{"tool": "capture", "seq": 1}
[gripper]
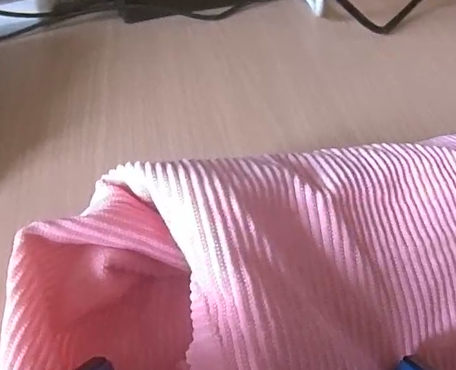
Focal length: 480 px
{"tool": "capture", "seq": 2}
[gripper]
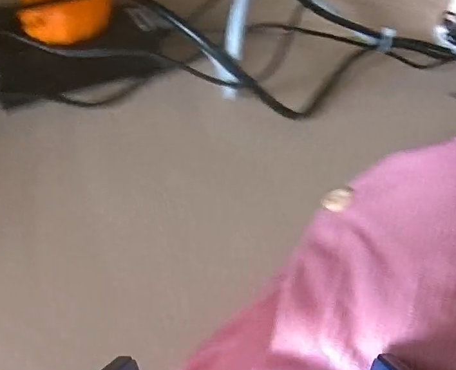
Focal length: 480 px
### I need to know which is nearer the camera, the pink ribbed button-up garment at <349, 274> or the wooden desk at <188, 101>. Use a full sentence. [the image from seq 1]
Depth-wise, of the pink ribbed button-up garment at <349, 274> and the wooden desk at <188, 101>, the nearer is the pink ribbed button-up garment.

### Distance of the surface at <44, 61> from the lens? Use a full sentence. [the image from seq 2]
Relative to the camera, the surface at <44, 61> sits at a depth of 0.279 m.

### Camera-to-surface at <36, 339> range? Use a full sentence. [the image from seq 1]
Seen from the camera, the surface at <36, 339> lies at a depth of 0.131 m.

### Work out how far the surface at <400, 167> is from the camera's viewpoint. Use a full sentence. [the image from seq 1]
The image puts the surface at <400, 167> at a depth of 0.176 m.

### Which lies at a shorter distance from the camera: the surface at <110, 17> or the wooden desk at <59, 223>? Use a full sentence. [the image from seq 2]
Depth-wise, of the surface at <110, 17> and the wooden desk at <59, 223>, the nearer is the wooden desk at <59, 223>.

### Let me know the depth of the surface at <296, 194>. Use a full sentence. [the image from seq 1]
From where the picture was taken, the surface at <296, 194> is about 0.160 m away.

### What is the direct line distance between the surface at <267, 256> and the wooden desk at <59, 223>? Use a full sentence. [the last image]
The distance separating the surface at <267, 256> and the wooden desk at <59, 223> is roughly 0.108 m.

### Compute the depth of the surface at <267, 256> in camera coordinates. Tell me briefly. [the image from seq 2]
The depth of the surface at <267, 256> is 0.241 m.

